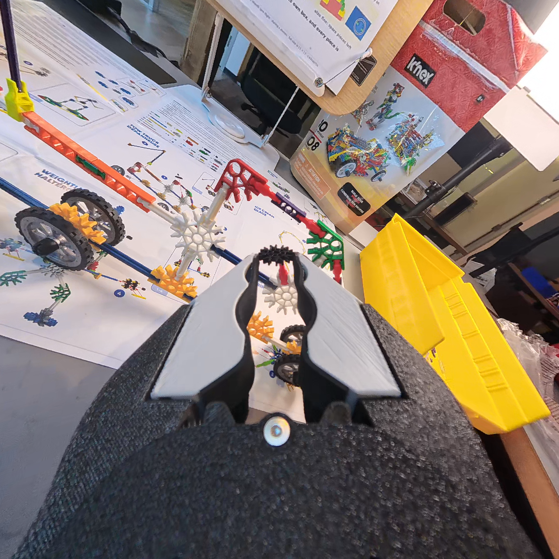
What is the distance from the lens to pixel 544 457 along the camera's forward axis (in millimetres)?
303

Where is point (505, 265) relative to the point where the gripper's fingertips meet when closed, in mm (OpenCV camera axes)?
(2576, -143, 2516)

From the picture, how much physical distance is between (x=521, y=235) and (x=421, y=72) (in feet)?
11.903

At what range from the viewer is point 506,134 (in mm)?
456

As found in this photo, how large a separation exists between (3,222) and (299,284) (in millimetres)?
213

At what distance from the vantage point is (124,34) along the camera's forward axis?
43.8 centimetres

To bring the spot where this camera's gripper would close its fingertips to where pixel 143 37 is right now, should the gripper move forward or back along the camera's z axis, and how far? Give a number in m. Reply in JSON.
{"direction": "forward", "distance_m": 2.077}

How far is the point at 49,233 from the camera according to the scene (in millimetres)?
150

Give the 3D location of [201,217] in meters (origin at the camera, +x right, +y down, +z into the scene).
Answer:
(-0.048, -0.039, 0.146)

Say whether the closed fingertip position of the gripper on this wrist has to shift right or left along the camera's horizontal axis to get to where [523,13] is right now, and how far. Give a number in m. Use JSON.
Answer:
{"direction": "right", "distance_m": 0.348}

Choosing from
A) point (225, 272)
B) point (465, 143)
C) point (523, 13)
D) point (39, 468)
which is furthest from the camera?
point (465, 143)

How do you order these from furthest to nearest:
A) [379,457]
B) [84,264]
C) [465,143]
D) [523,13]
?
1. [465,143]
2. [523,13]
3. [84,264]
4. [379,457]

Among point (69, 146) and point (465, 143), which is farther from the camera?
point (465, 143)

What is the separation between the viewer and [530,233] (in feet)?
12.199

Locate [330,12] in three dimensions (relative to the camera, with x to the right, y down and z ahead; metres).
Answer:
(0.071, -0.373, 0.328)

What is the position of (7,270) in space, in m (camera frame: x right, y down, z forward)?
(-0.175, -0.006, 0.151)

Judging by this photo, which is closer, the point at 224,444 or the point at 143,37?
the point at 224,444

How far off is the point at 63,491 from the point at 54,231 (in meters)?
0.160

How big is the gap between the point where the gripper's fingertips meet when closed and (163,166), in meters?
0.239

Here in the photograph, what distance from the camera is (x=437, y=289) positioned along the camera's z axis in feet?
1.669

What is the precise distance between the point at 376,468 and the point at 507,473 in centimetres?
45.7

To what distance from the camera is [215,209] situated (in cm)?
14.3

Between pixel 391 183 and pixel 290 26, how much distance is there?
0.279m

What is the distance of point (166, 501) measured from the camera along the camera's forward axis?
0.137 feet

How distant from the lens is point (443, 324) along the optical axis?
45.4 centimetres

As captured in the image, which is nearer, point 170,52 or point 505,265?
point 170,52

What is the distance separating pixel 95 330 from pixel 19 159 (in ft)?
0.545
